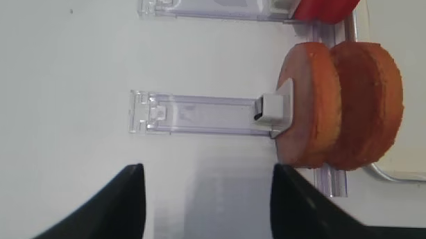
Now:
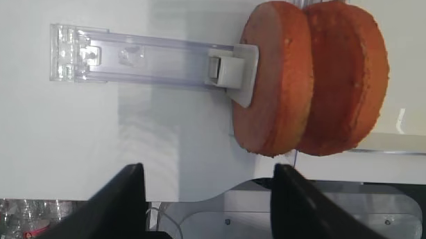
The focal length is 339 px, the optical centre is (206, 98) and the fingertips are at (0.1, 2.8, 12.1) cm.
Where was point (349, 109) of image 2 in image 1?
[376, 104]
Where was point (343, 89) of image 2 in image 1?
[367, 92]
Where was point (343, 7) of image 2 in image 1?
[352, 41]
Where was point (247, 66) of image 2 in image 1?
[285, 99]
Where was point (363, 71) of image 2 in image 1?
[378, 71]
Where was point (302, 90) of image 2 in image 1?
[332, 93]
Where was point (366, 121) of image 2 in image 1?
[393, 111]
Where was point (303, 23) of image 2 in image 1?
[322, 45]
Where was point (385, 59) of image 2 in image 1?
[393, 63]
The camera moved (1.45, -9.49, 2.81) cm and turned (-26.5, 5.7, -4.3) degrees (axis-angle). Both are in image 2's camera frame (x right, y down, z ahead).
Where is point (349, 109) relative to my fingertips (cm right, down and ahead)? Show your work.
In image 1: (376, 104)
Lens distortion: small
With the camera's turn undone = (376, 104) rotated by (26.5, -5.7, 4.3) degrees = (354, -47)
Disparity in y = -47 - 109 = -156 px
Pixels from centre = -47 - 98 = -145 px
Depth = (focal length * move down - pixels from centre * move ahead) / disparity = (339 * (-9.49) - (-145) * 2.81) / (-156) = (-3217.11 - (-407.45)) / (-156) = -2809.66 / (-156) = 18.0 cm
Right of the camera = (x - centre x) * depth / focal length = (349 - 206) * 18.0 / 339 = 7.6 cm
Down from the camera = (y - centre y) * depth / focal length = (109 - 98) * 18.0 / 339 = 0.6 cm
Offset = (right, down, depth) - fingertips = (7.6, 0.6, 18.0) - (0.1, 2.8, 12.1) = (7.5, -2.2, 5.9) cm
If I closed now, would that point be between the fingertips? no
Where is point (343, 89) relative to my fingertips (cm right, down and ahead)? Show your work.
In image 1: (367, 92)
Lens distortion: small
With the camera's turn undone = (367, 92) rotated by (26.5, -5.7, 4.3) degrees = (349, -62)
Disparity in y = -62 - 89 = -151 px
Pixels from centre = -62 - 98 = -160 px
Depth = (focal length * move down - pixels from centre * move ahead) / disparity = (339 * (-9.49) - (-160) * 2.81) / (-151) = (-3217.11 - (-449.6)) / (-151) = -2767.51 / (-151) = 18.3 cm
Right of the camera = (x - centre x) * depth / focal length = (343 - 206) * 18.3 / 339 = 7.4 cm
Down from the camera = (y - centre y) * depth / focal length = (89 - 98) * 18.3 / 339 = -0.5 cm
Offset = (right, down, depth) - fingertips = (7.4, -0.5, 18.3) - (0.1, 2.8, 12.1) = (7.3, -3.3, 6.2) cm
If I closed now, would that point be between the fingertips? no
